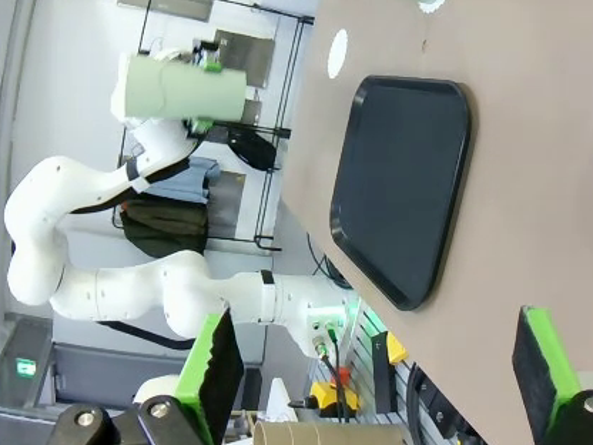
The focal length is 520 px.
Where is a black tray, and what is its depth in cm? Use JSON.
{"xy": [409, 126], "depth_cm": 64.3}
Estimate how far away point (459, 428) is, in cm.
65.1
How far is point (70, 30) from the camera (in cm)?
366.3
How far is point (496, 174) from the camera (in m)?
0.474
